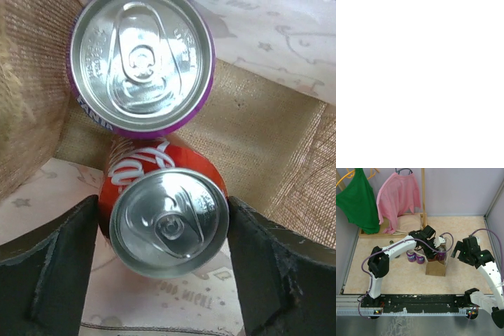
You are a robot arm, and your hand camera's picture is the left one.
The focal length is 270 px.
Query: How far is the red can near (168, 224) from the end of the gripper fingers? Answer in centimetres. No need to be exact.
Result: Around 4 centimetres, I'd say.
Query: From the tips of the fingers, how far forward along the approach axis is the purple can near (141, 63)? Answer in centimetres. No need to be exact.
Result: Close to 1 centimetre.
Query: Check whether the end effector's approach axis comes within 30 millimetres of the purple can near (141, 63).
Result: no
